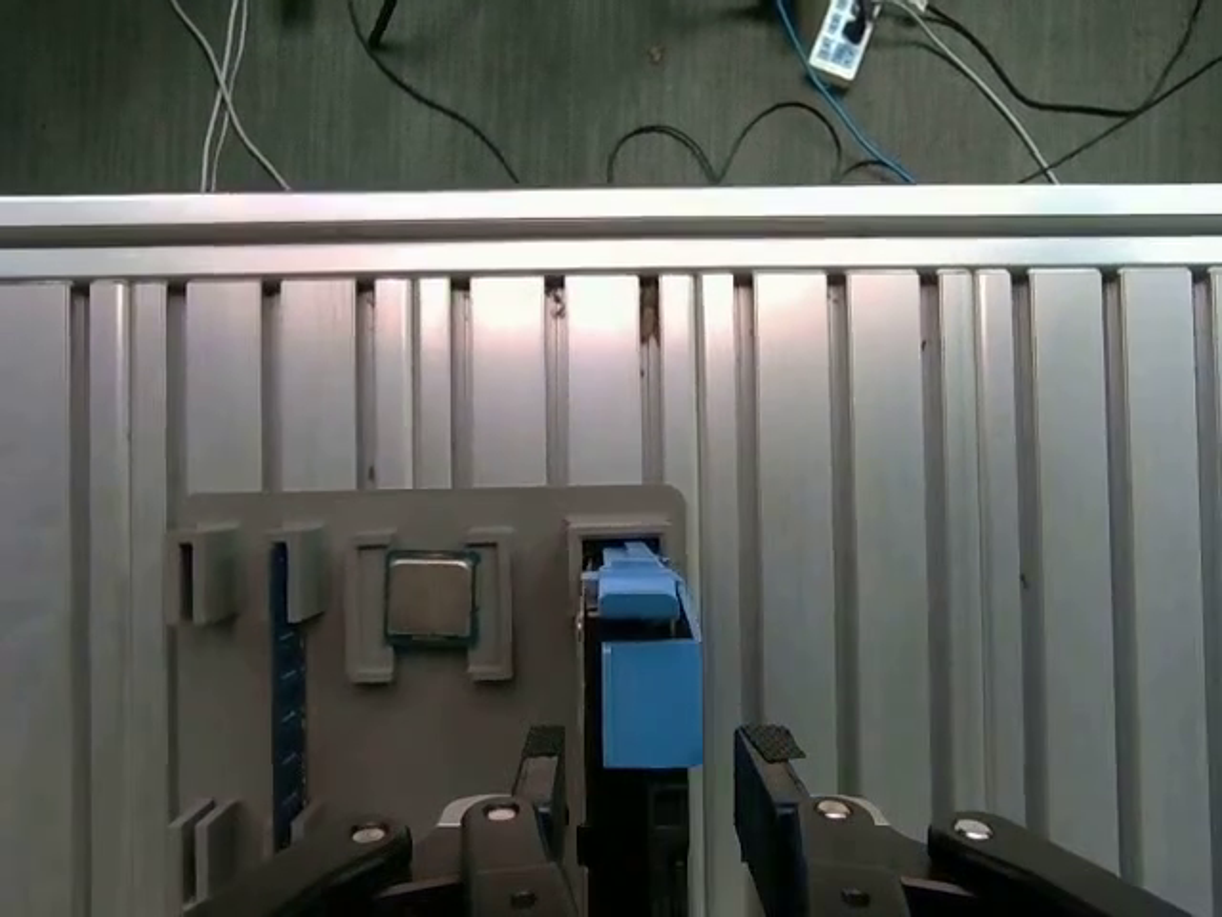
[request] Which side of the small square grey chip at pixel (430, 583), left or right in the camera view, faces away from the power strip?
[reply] Left
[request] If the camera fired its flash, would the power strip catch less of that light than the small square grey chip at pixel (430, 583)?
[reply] Yes
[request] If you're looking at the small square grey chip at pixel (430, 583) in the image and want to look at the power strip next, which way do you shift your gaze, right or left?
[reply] Right
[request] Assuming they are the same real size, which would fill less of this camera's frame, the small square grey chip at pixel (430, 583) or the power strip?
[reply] The power strip
